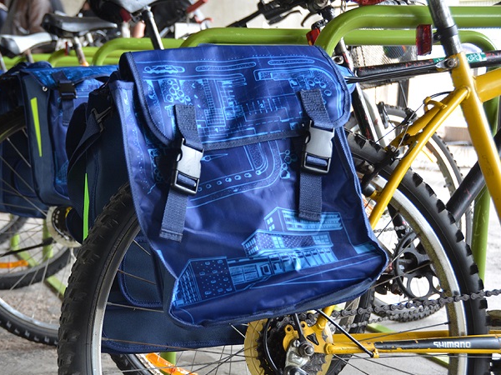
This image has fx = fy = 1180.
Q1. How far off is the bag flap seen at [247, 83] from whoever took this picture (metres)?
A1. about 1.68 m

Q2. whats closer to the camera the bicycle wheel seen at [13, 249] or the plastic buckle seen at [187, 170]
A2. the plastic buckle

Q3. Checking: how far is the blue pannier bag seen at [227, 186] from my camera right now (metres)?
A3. about 1.62 m

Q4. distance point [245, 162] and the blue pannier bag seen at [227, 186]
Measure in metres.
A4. about 0.04 m

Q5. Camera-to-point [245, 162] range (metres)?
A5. about 1.63 m

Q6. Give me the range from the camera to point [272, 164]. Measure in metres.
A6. about 1.65 m

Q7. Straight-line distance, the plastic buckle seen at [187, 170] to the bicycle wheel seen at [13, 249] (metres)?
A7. about 1.66 m

